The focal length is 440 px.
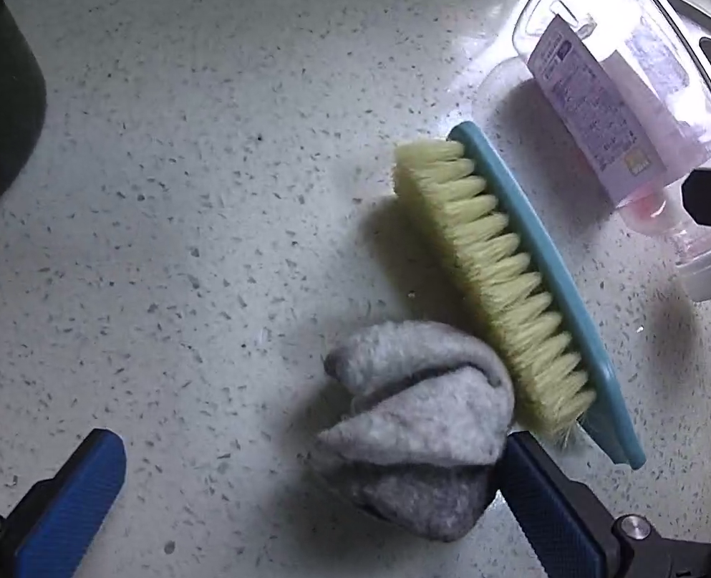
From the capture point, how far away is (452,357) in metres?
0.10

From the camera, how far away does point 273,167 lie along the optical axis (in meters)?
0.14

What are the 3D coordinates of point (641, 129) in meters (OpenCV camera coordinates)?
(0.101, -0.055, 0.121)

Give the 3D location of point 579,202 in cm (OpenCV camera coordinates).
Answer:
(9.0, -3.4, 15.7)

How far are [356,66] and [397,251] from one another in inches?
3.07

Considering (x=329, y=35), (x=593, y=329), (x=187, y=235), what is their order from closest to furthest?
(x=593, y=329), (x=187, y=235), (x=329, y=35)

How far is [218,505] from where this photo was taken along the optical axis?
0.361 ft

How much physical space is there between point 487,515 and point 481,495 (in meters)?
0.04

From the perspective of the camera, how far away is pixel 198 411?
0.12 m

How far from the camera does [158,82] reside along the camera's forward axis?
14.2cm

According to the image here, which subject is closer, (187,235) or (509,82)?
(187,235)

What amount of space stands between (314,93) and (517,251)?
0.09 metres

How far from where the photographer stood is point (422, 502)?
3.47 inches

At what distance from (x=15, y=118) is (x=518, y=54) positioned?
0.21m

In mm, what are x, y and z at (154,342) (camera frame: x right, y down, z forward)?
(-59, 16, 119)

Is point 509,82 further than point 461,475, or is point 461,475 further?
point 509,82

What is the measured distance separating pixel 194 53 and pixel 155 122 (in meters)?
0.04

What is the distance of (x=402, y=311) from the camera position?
0.13 metres

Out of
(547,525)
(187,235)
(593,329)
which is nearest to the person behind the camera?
(547,525)

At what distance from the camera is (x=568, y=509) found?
74 mm

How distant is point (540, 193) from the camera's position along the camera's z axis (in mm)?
154

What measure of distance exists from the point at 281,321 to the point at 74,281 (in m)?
0.07
